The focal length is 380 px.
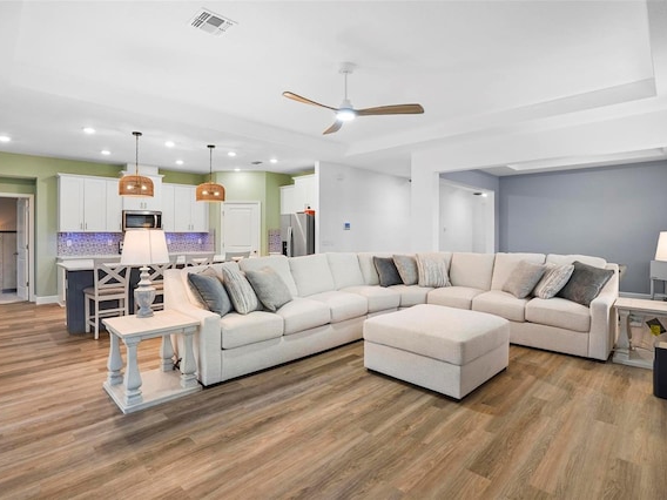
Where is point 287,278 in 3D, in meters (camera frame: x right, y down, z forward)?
(-0.53, 0.33, 4.40)

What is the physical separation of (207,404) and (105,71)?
3203mm

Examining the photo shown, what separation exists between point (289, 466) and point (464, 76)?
3.63 metres

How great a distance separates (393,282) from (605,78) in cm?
323

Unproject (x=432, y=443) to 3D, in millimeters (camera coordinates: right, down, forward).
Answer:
(599, 1163, 2297)

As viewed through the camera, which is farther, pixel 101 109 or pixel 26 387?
pixel 101 109

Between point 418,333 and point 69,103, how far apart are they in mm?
4153

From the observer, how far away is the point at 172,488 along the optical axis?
1920 millimetres

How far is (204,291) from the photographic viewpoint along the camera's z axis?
334 cm

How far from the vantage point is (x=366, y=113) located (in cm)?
364

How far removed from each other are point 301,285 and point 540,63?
10.7ft

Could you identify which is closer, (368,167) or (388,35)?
(388,35)

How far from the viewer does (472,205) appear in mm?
9218

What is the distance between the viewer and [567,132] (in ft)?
15.5

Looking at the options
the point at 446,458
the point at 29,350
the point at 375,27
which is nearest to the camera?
the point at 446,458

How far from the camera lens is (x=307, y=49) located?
126 inches

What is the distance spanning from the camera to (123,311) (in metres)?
4.92

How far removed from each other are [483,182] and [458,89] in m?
4.56

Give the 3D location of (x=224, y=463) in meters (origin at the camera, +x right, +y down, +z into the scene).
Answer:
(-0.60, 1.18, 2.13)

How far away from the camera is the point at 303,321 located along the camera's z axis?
3.70 m

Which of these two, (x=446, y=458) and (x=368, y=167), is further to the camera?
(x=368, y=167)

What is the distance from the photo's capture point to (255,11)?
103 inches

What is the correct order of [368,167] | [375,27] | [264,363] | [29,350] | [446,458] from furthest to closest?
[368,167] > [29,350] > [264,363] > [375,27] > [446,458]
